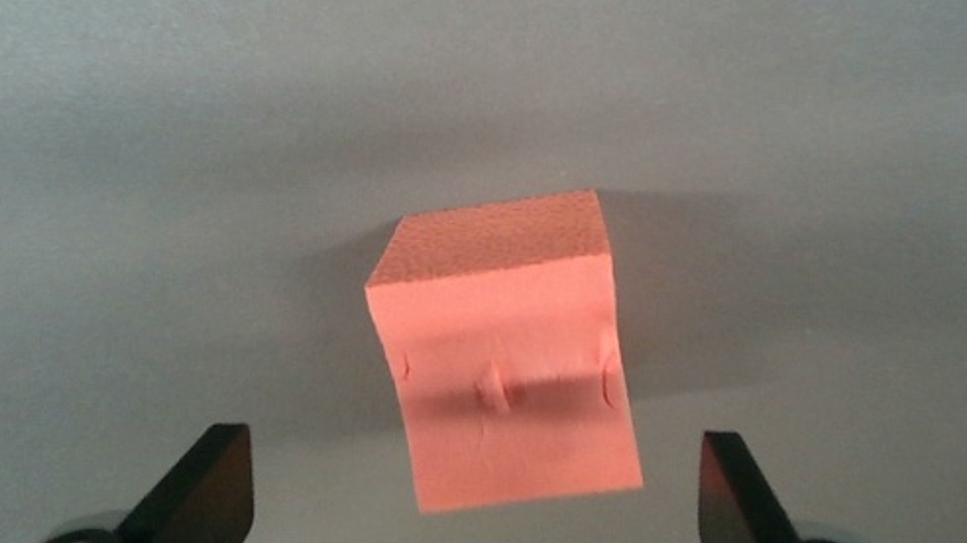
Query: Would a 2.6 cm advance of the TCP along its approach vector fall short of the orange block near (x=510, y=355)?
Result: No
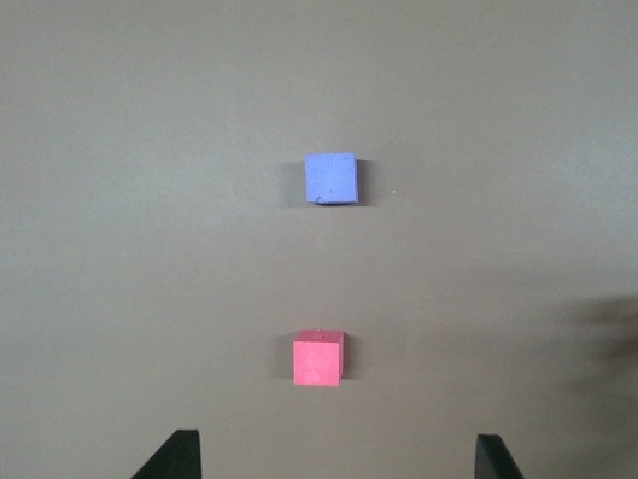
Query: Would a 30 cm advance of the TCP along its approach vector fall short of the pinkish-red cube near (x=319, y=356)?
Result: Yes
